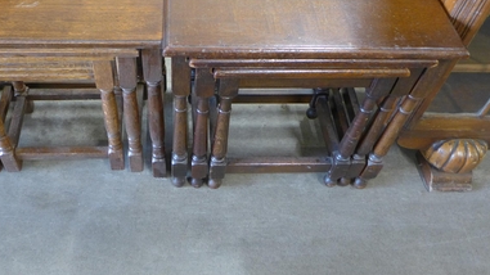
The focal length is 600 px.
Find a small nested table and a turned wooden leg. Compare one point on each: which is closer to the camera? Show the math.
Small nested table: at (300, 44), depth ≈ 105.4 cm
Turned wooden leg: at (156, 109), depth ≈ 125.2 cm
Comparison: 105.4 < 125.2
Closer to the camera: small nested table
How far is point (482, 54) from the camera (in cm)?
120.8
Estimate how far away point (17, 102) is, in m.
1.521
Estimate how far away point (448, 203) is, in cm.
139.2
